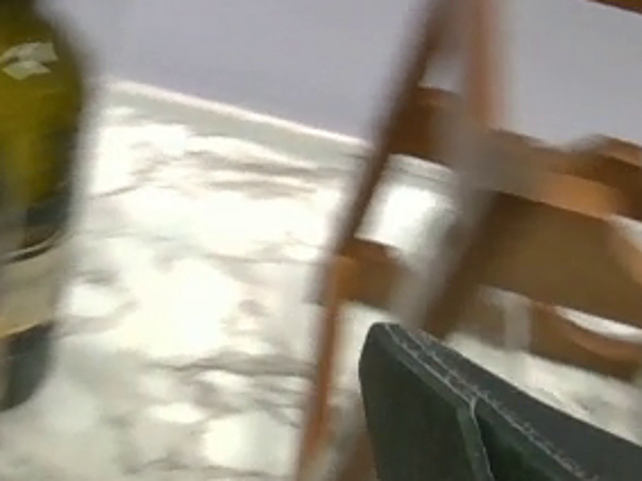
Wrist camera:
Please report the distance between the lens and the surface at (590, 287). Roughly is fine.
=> 0.30 m
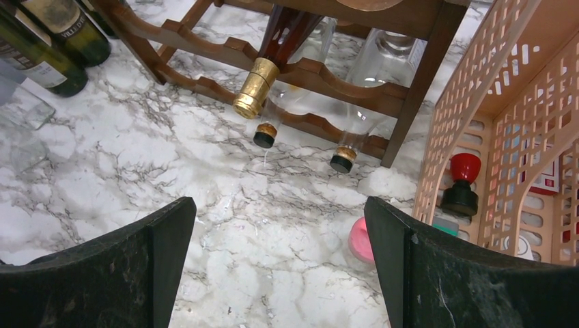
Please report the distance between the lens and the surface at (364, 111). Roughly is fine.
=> 0.39 m
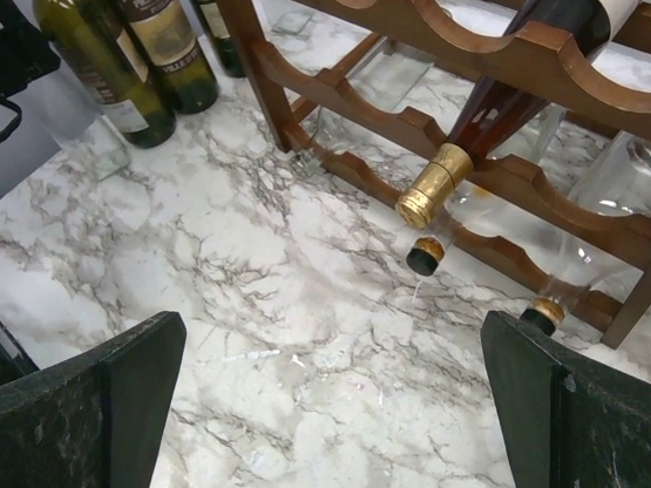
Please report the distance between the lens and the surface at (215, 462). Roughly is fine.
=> 0.45 m
